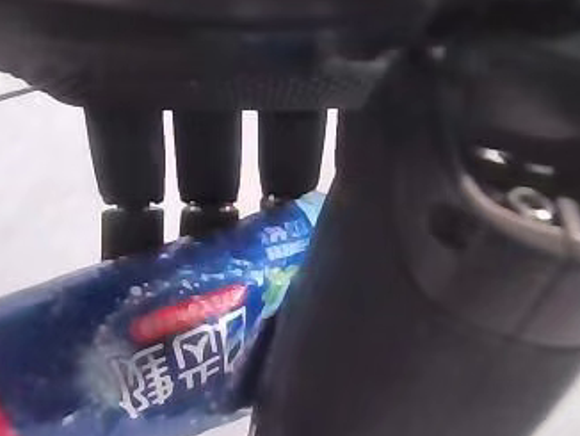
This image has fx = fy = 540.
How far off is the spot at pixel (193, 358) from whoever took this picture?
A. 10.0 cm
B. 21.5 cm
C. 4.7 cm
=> A
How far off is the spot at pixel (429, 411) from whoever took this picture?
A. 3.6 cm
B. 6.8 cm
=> B
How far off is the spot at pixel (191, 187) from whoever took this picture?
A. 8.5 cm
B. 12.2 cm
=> B
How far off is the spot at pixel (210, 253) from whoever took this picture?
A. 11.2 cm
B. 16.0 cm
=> A
